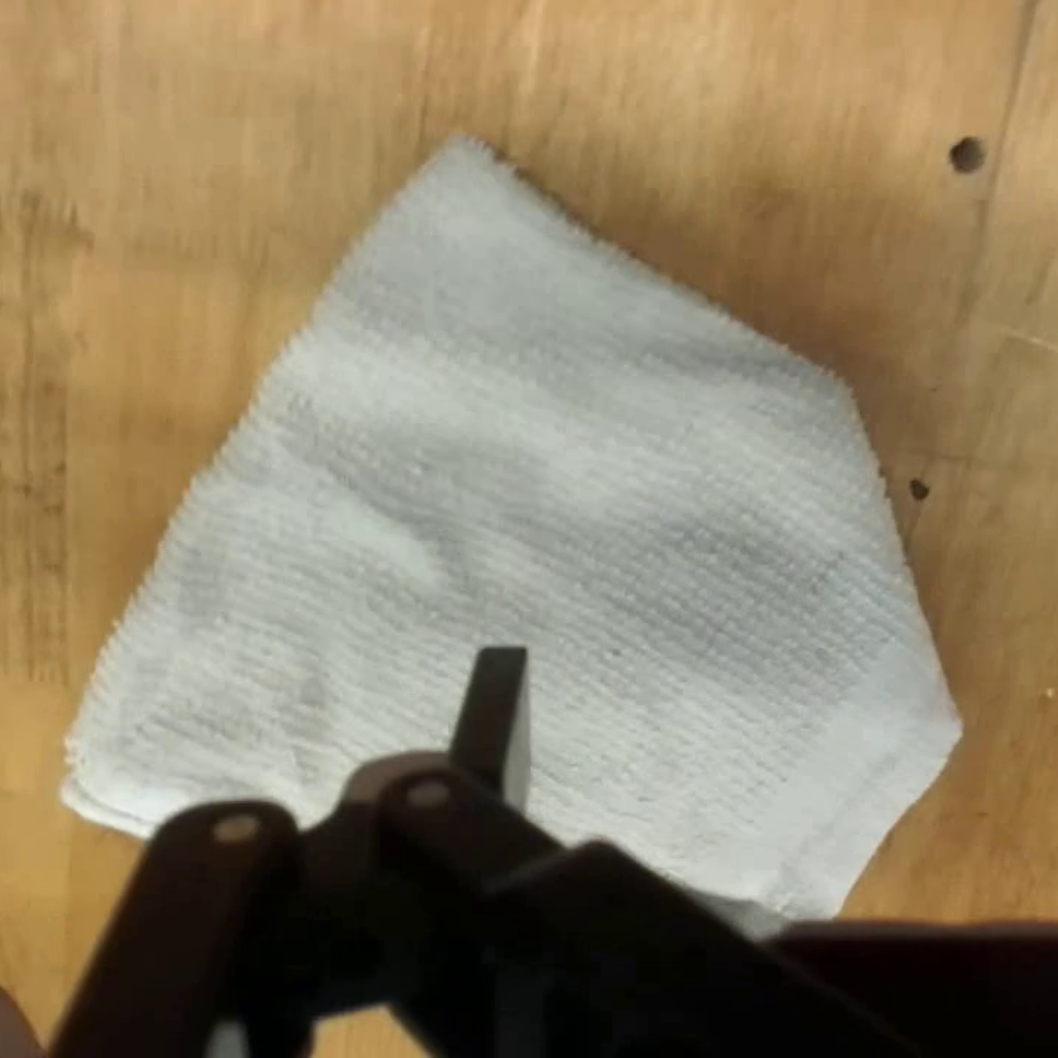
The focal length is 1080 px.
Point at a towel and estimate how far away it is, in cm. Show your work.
Pixel: (556, 487)
Edge pixels: (225, 443), (866, 865)
Size in pixels = √((866 − 225)² + (865 − 443)²) = 767 px
True size ≈ 21.8 cm
Depth = focal length × true size ÷ size in pixels = 1080 × 21.8 ÷ 767 = 30.7 cm
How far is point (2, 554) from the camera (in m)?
0.30
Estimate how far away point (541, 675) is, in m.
0.30
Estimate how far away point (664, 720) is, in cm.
29.9
